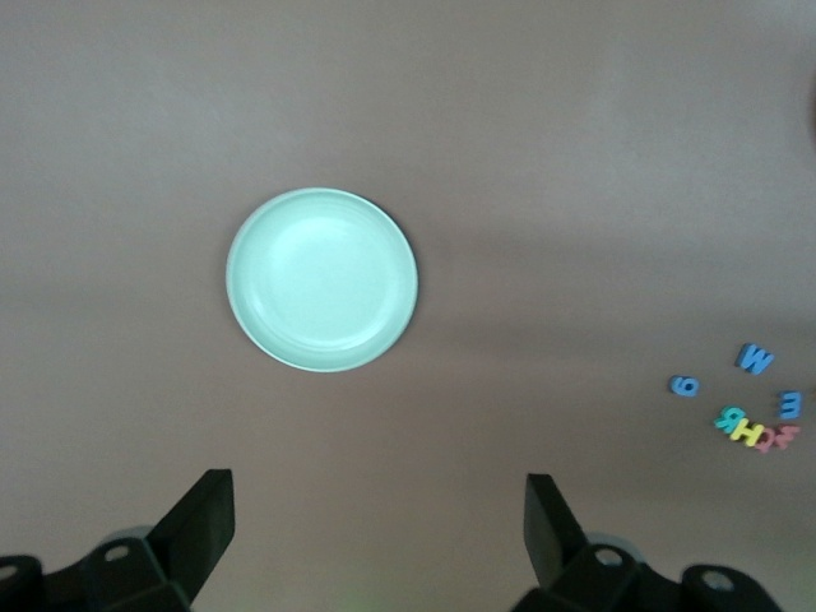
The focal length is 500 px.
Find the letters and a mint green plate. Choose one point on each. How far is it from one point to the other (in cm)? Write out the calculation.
Letters: pixel (755, 434), depth ≈ 64.5 cm
Mint green plate: pixel (321, 279), depth ≈ 55.0 cm
Offset in the image plane ≈ 58.6 cm
Depth offset = 64.5 − 55.0 = 9.5 cm
Distance = √(offset in the image plane² + depth offset²) = √(58.6² + 9.5²) = 59.4 cm
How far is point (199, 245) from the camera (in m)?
0.533
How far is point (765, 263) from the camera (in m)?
0.598
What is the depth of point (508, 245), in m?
0.563
